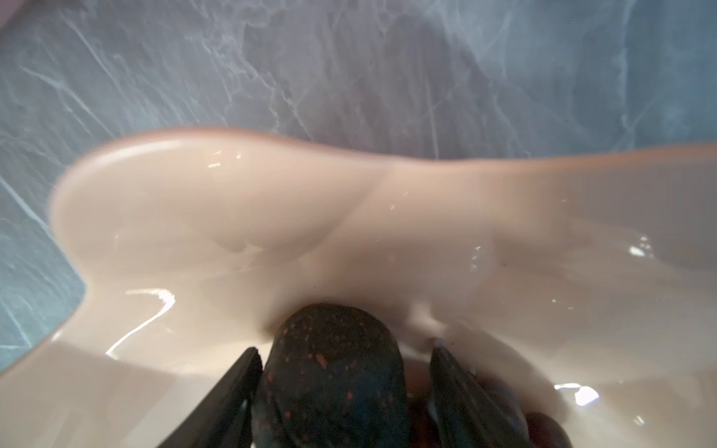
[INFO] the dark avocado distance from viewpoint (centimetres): 7.1
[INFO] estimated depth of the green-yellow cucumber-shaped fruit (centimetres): no green-yellow cucumber-shaped fruit visible
